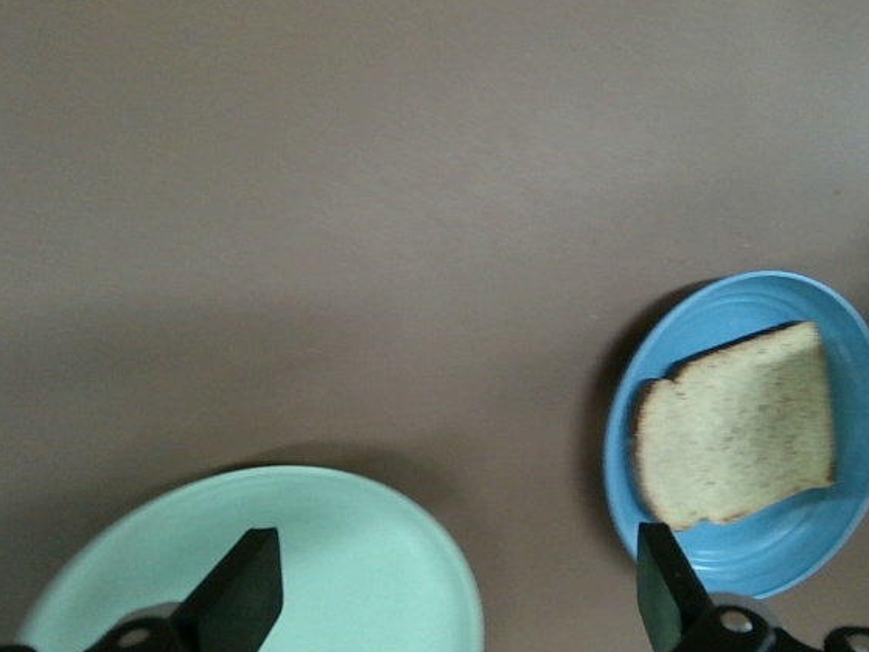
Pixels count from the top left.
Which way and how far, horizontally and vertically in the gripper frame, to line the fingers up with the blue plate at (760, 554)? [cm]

right 17.2, down 10.7

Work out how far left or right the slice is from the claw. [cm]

right 14.7

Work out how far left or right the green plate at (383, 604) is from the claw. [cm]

left 5.0

